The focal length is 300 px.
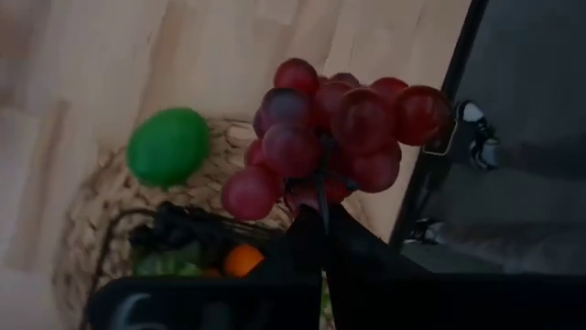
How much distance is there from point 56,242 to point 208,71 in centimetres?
26.1

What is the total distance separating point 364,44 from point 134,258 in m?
0.327

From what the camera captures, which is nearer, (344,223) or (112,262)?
(344,223)

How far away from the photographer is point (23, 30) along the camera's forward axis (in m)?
0.309

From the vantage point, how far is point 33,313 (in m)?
0.340

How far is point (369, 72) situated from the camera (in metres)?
0.357

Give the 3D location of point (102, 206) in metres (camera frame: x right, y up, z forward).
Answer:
(-0.213, -0.043, 0.324)

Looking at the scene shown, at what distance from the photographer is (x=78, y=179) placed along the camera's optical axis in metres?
0.331

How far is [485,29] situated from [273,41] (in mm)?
285

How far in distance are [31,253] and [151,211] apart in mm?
146

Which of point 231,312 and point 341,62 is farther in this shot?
point 341,62

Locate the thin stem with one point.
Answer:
(320, 187)

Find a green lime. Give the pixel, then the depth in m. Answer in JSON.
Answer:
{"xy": [168, 145], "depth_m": 0.269}

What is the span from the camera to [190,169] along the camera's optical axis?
11.17 inches

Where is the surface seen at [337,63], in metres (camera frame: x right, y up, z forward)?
(0.050, 0.123, 0.351)

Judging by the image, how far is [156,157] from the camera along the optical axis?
0.268 metres

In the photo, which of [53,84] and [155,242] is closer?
[155,242]

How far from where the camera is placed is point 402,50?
35.9 cm

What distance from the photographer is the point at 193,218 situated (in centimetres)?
27.5
